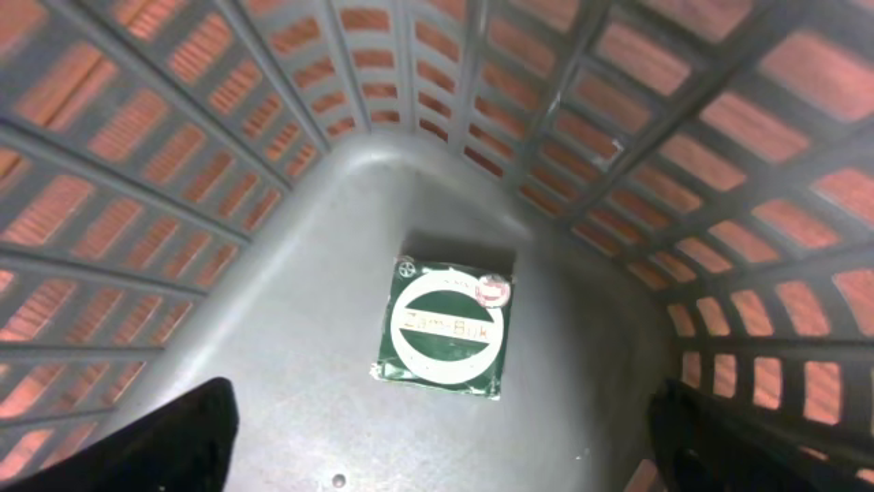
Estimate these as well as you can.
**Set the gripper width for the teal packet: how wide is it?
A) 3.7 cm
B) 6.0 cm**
B)

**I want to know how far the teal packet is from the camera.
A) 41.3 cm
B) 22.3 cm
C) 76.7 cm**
B)

